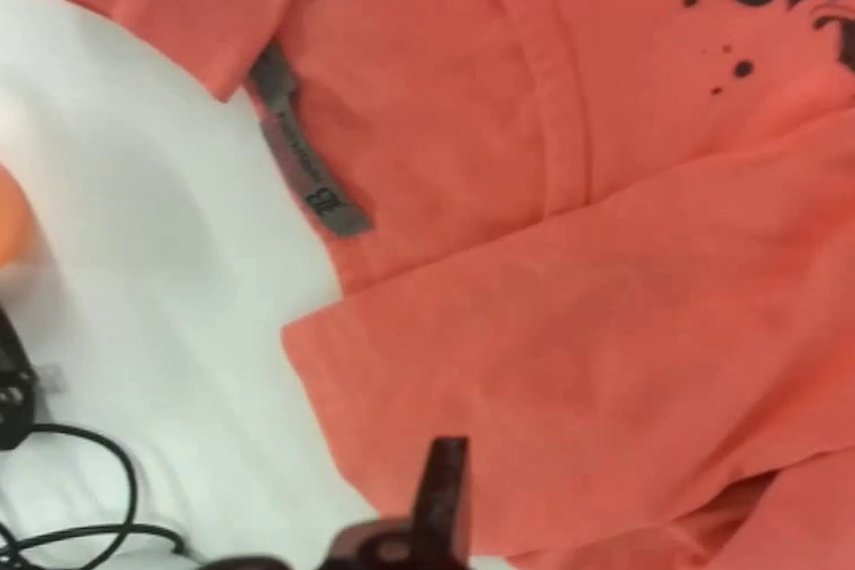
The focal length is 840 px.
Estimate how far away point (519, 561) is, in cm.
31.2
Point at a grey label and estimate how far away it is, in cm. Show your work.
Location: (311, 179)
Edges: (255, 62), (346, 236)
Size in pixels = √((346 - 255)² + (236 - 62)²) = 196 px
Real size ≈ 5.9 cm
Distance from the camera = focal length · real size / size in pixels = 840 · 5.9 / 196 = 25.3 cm
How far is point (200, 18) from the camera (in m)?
0.244
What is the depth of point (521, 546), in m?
0.305
